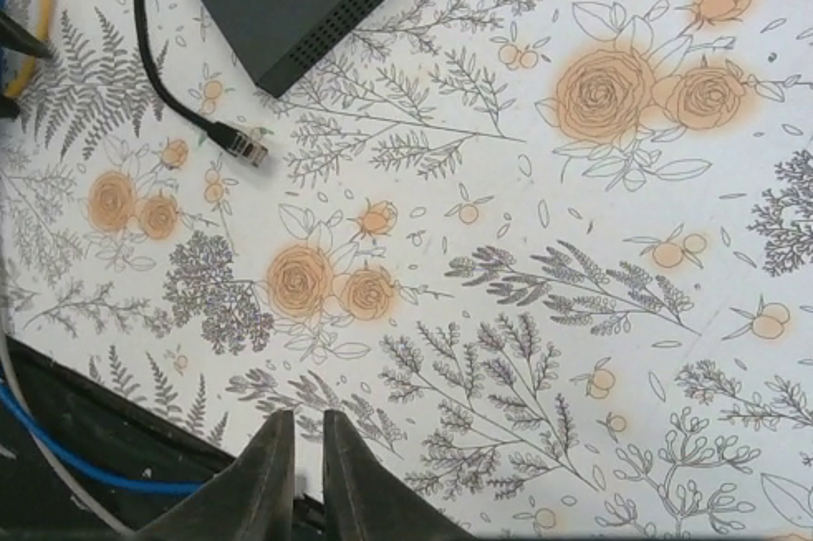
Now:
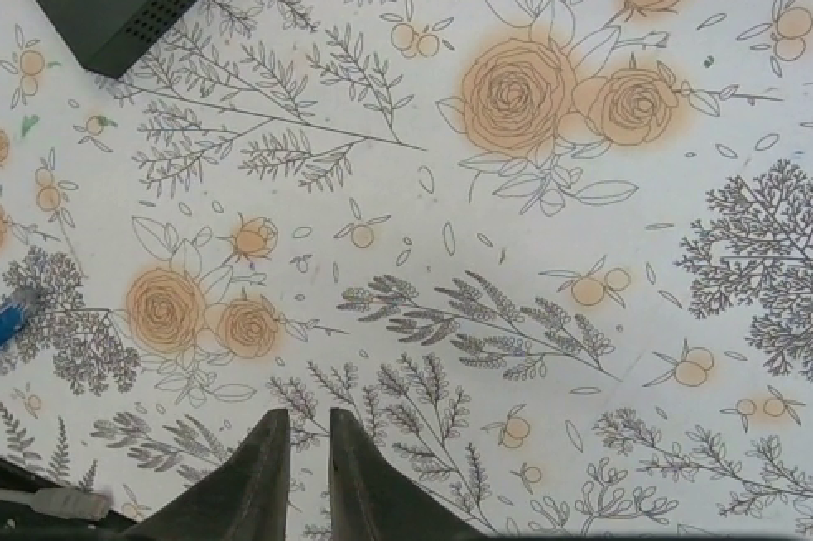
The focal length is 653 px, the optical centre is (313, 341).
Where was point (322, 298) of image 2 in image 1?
[432, 267]
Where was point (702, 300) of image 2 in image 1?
[776, 259]
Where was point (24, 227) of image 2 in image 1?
[191, 216]
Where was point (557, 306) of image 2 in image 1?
[639, 269]
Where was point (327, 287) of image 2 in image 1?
[436, 257]
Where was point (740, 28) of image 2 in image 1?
[800, 29]
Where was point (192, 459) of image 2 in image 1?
[310, 410]
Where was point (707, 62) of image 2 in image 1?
[771, 57]
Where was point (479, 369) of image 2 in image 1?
[568, 326]
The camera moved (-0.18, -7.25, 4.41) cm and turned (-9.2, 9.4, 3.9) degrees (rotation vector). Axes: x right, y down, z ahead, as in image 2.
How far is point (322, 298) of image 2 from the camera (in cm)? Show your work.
In image 1: (432, 267)
Lens distortion: small
Without the rotation = (432, 267) rotated by (9.2, -9.4, -3.9) degrees = (317, 155)
Shift in y = 155 - 298 = -143 px
Pixels from centre = 155 - 341 = -186 px
Depth = (focal length * move down - pixels from centre * move ahead) / shift = (653 * (-7.25) - (-186) * 4.41) / (-143) = (-4734.25 - (-820.26)) / (-143) = -3913.99 / (-143) = 27.4 cm
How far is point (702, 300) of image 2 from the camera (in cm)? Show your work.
In image 1: (776, 259)
Lens distortion: small
Without the rotation = (776, 259) rotated by (9.2, -9.4, -3.9) degrees = (634, 136)
Shift in y = 136 - 300 = -164 px
Pixels from centre = 136 - 341 = -205 px
Depth = (focal length * move down - pixels from centre * move ahead) / shift = (653 * (-7.25) - (-205) * 4.41) / (-164) = (-4734.25 - (-904.05)) / (-164) = -3830.2 / (-164) = 23.4 cm
